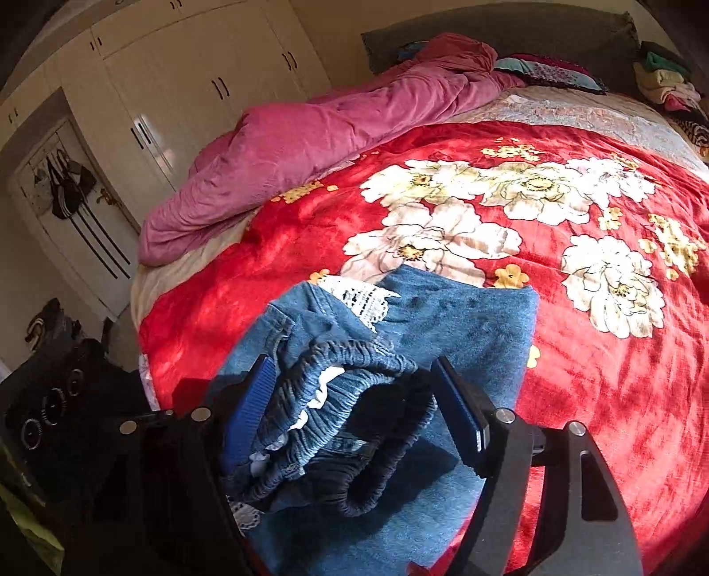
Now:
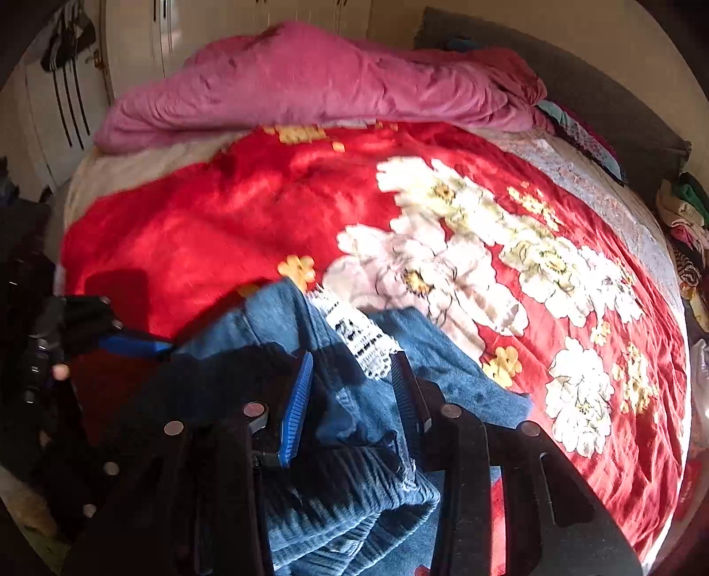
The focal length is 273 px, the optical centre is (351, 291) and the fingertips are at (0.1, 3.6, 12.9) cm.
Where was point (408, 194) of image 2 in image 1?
[391, 195]
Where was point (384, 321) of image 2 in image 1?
[386, 284]
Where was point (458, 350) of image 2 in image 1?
[455, 282]
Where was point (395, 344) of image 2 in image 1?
[391, 292]
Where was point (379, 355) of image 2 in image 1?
[378, 302]
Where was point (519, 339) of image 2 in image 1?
[517, 256]
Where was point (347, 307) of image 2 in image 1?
[349, 281]
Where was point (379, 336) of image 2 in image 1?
[374, 289]
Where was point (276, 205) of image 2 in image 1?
[296, 247]
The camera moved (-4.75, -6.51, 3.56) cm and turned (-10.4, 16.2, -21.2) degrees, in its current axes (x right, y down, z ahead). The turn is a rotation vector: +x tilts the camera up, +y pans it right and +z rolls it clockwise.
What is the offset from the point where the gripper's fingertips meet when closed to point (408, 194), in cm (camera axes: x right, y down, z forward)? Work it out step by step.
Match in image 1: (391, 195)
Lens distortion: small
Without the rotation = (391, 195) rotated by (10.4, -16.2, 21.2) degrees = (359, 147)
Shift in x = 359 - 408 = -49 px
Pixels from centre = 359 - 351 = 8 px
Depth = (focal length · move right - pixels from centre · move ahead) / shift = (273 · (-4.75) - 8 · 3.56) / (-49) = (-1296.75 - 28.48) / (-49) = -1325.23 / (-49) = 27.0 cm
Right of the camera ≈ 6.0 cm
Down from the camera ≈ -10.3 cm
Offset = (right, down, depth) - fingertips = (6.0, -10.3, 27.0) - (0.1, 3.6, 12.9) = (5.9, -13.9, 14.1) cm
Would closing now pinch that exact spot? no
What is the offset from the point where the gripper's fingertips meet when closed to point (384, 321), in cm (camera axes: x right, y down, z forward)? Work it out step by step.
Match in image 1: (386, 284)
Lens distortion: small
Without the rotation = (386, 284) rotated by (10.4, -16.2, 21.2) degrees = (319, 234)
Shift in y = 234 - 321 = -87 px
Pixels from centre = 234 - 291 = -57 px
Depth = (focal length · move down - pixels from centre · move ahead) / shift = (273 · (-6.51) - (-57) · 3.56) / (-87) = (-1777.23 - (-202.92)) / (-87) = -1574.31 / (-87) = 18.1 cm
Right of the camera = (x - centre x) · depth / focal length = (384 - 351) · 18.1 / 273 = 2.2 cm
Down from the camera = (y - centre y) · depth / focal length = (321 - 291) · 18.1 / 273 = 2.0 cm
Offset = (right, down, depth) - fingertips = (2.2, 2.0, 18.1) - (0.1, 3.6, 12.9) = (2.1, -1.6, 5.2) cm
Would closing now pinch that exact spot? no
